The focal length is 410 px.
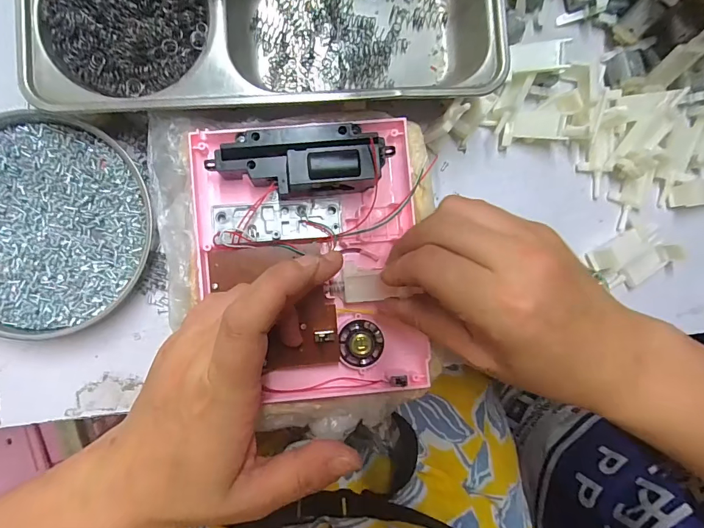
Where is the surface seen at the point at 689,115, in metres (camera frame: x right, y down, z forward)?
(0.247, -0.110, 0.322)

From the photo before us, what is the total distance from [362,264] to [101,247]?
0.561 ft

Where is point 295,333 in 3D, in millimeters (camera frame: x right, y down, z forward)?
(-33, 40, 233)

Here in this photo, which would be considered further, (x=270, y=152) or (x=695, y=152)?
(x=695, y=152)

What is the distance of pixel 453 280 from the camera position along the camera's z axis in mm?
184

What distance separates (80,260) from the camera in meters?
0.248

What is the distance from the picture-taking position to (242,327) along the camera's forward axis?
0.535ft

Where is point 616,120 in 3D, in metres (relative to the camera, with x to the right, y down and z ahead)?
(0.185, -0.101, 0.303)

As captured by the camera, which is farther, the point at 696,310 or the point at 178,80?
the point at 696,310

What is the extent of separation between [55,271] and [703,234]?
453mm

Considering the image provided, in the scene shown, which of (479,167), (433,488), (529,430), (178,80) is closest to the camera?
(178,80)

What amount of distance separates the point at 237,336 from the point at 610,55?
32.4 centimetres

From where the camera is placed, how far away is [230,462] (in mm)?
175

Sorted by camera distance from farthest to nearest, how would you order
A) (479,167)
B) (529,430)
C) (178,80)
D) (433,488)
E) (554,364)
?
(529,430), (433,488), (479,167), (178,80), (554,364)

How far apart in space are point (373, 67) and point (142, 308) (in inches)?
8.88

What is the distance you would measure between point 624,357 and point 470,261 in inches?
3.38

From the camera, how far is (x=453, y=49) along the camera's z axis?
0.913 feet

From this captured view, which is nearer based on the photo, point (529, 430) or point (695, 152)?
point (695, 152)

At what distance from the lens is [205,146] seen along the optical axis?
0.780 ft

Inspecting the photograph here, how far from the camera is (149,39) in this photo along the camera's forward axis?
22.8 cm

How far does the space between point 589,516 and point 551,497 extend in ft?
0.239

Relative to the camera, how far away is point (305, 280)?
0.577 feet

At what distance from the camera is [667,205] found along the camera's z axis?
31.7 centimetres
